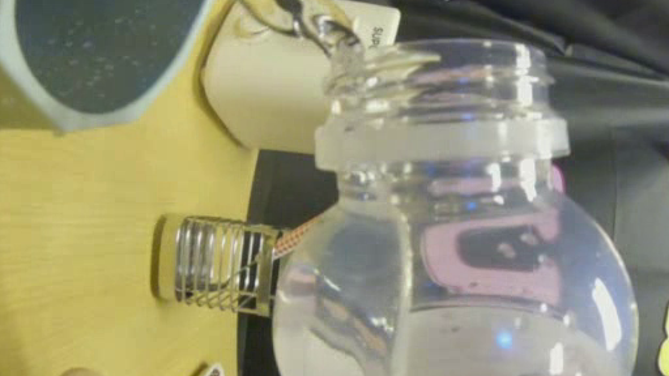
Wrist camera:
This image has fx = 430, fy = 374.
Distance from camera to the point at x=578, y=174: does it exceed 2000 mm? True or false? false
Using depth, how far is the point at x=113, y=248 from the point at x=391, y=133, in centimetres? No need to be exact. 24 cm
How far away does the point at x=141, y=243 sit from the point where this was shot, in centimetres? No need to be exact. 29 cm
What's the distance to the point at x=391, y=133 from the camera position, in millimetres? 69 mm
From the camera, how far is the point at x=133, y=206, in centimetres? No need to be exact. 27 cm
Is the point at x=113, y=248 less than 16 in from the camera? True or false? true
